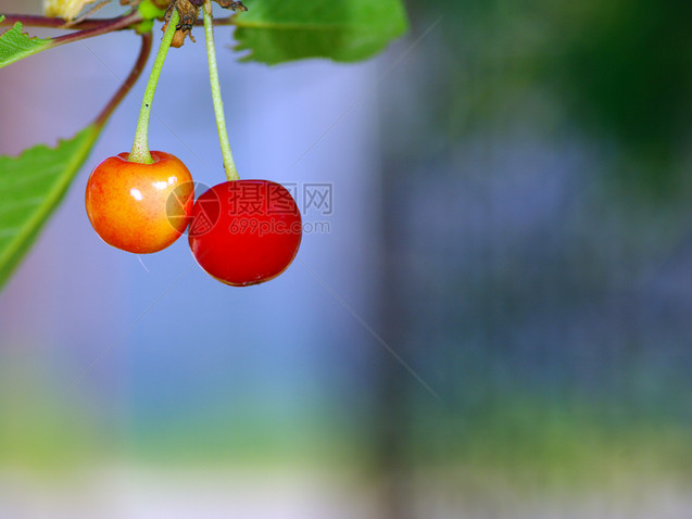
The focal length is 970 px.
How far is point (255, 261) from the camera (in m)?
0.15
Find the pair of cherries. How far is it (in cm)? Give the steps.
Position in the image: (211, 220)
Edge pixels: (87, 188), (298, 244)
Size in pixels = sqrt((298 - 87)^2 + (244 - 188)^2) = 218 px
Physical size: about 3.4 cm
Depth = focal length * physical size / size in pixels = 970 * 3.4 / 218 = 15.1 cm
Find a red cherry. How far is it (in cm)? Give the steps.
Position in the image: (244, 231)
Edge pixels: (190, 247), (301, 216)
Size in pixels = sqrt((301 - 190)^2 + (247 - 216)^2) = 115 px
Physical size: about 1.8 cm
Depth = focal length * physical size / size in pixels = 970 * 1.8 / 115 = 15.2 cm
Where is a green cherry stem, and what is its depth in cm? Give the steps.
Position in the image: (217, 93)
Edge pixels: (204, 0), (230, 180)
Size in pixels = sqrt((230 - 204)^2 + (180 - 0)^2) = 182 px
Physical size: about 2.9 cm
Depth = focal length * physical size / size in pixels = 970 * 2.9 / 182 = 15.5 cm
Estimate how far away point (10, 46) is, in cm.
15.2
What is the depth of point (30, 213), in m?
0.20
